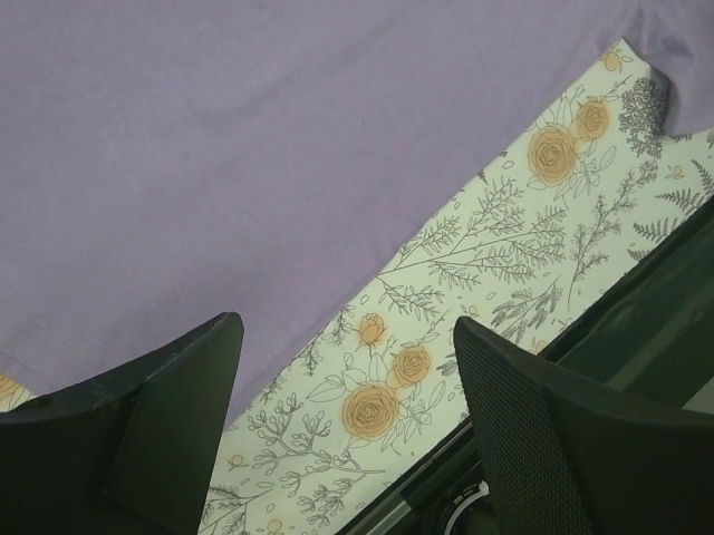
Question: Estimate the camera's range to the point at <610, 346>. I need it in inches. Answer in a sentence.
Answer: Relative to the camera, the point at <610, 346> sits at a depth of 13.3 inches.

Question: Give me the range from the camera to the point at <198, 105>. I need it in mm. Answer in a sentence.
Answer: The camera sees the point at <198, 105> at a depth of 237 millimetres.

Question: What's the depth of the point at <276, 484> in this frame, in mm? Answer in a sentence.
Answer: Measured from the camera, the point at <276, 484> is 280 millimetres away.

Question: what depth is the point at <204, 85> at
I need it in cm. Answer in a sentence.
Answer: The distance from the camera to the point at <204, 85> is 23.7 centimetres.

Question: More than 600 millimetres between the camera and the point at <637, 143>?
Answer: no

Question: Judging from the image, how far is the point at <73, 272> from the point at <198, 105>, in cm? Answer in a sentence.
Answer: The real-world distance between the point at <73, 272> and the point at <198, 105> is approximately 11.2 centimetres.

